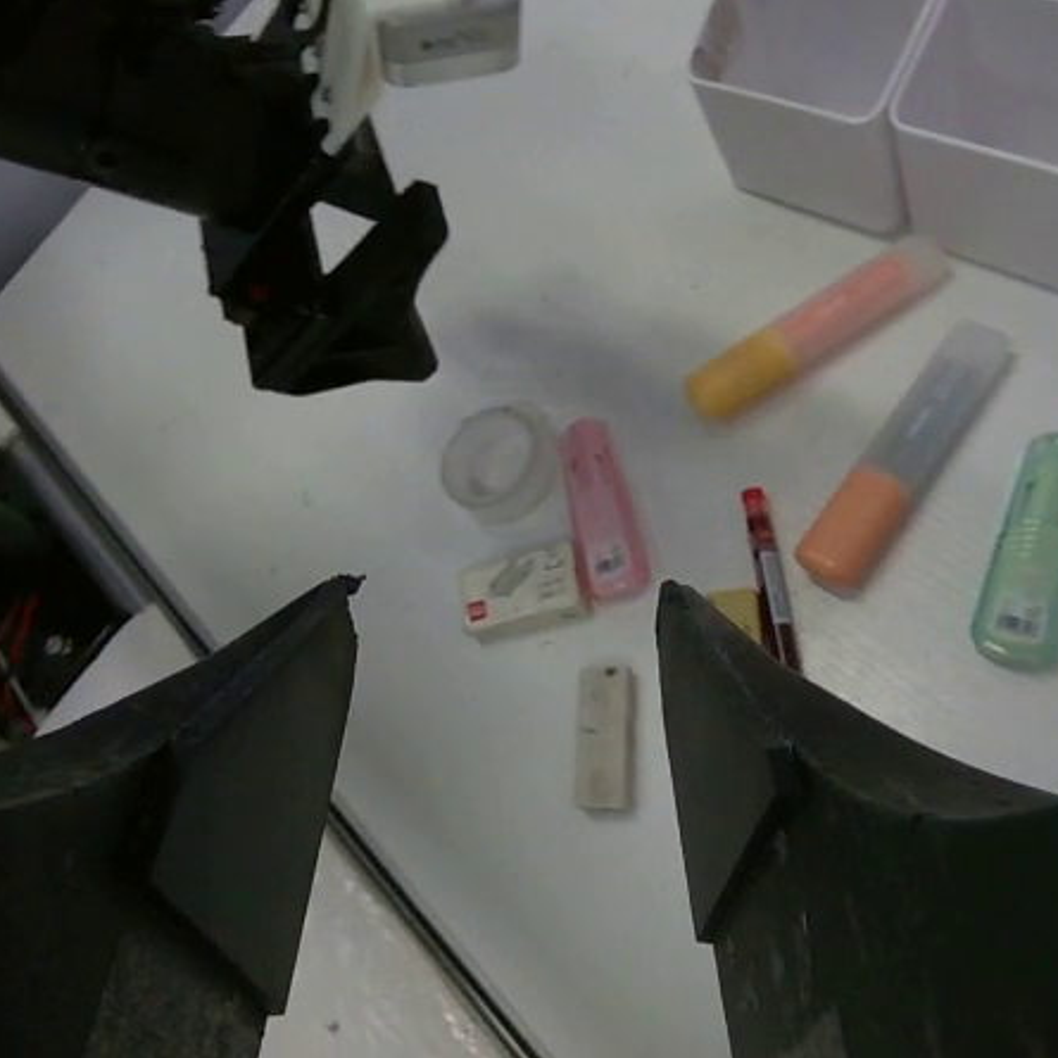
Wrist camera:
Planning a pinch grasp: is the pink eraser at (605, 521) narrower than the 0.05 meters finger gap? yes
depth check: the pink eraser at (605, 521) vs the green highlighter at (1033, 574), which is farther the pink eraser
what's the real distance the pink eraser at (605, 521) to the red pen at (773, 600) about 0.077 meters
